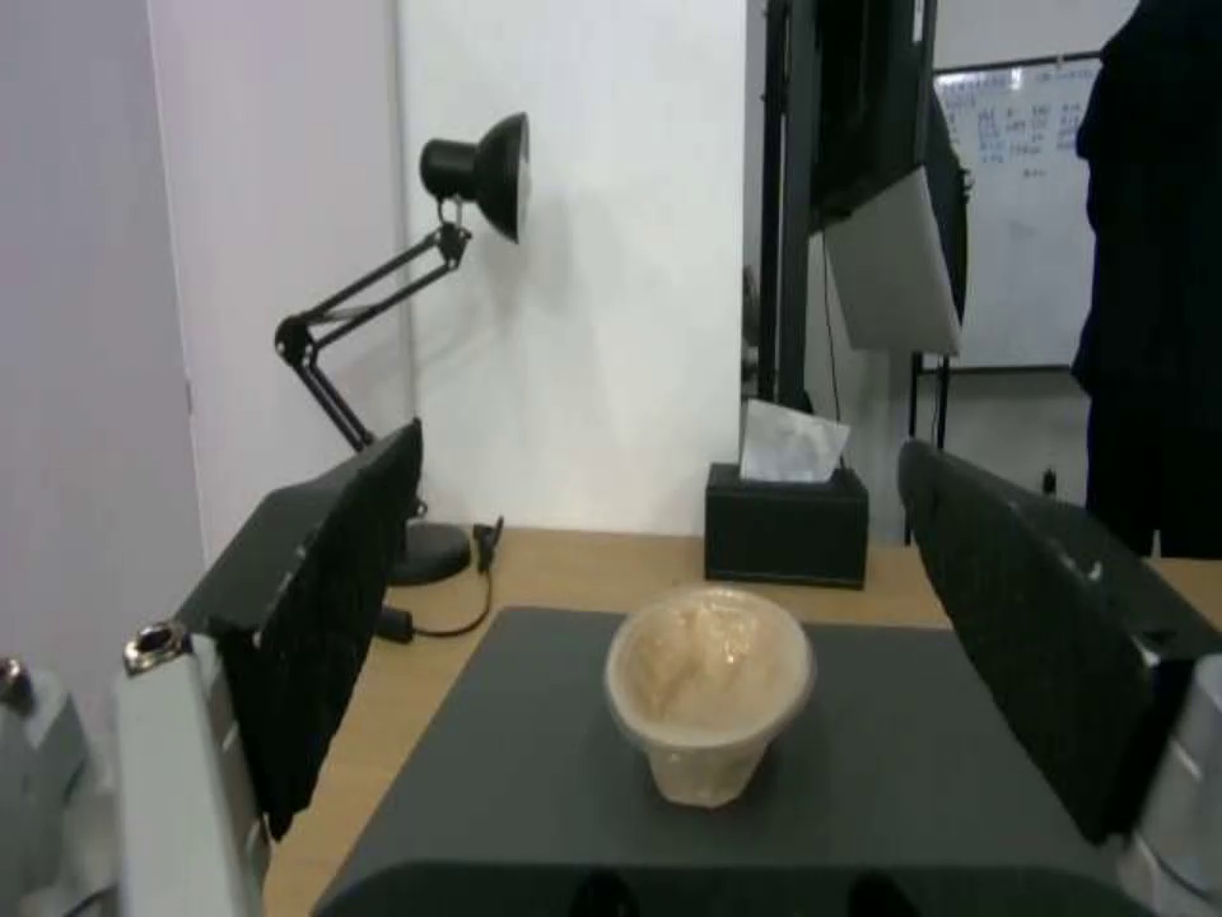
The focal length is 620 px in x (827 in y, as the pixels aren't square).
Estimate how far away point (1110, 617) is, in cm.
8.1
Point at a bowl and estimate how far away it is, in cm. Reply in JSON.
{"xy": [709, 687], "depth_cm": 53.3}
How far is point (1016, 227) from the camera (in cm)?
257.4
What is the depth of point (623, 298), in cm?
94.0
